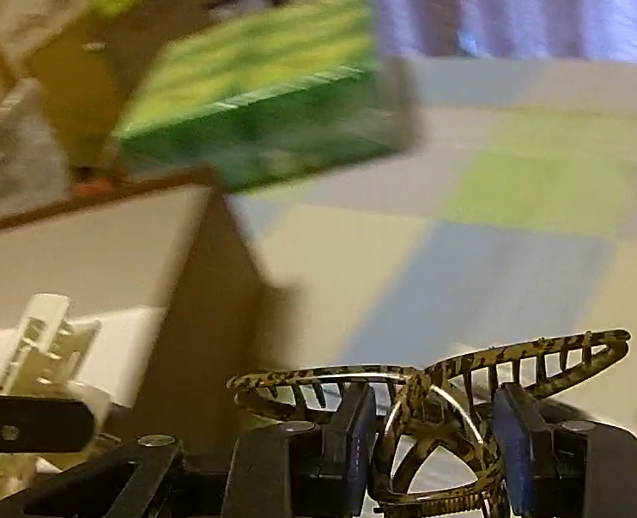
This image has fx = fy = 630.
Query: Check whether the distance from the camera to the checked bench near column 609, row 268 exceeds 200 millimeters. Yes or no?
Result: Yes
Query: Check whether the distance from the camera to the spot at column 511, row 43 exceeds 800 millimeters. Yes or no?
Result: Yes
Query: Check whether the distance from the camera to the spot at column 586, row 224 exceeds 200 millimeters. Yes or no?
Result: Yes
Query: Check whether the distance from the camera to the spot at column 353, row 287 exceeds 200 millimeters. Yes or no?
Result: Yes
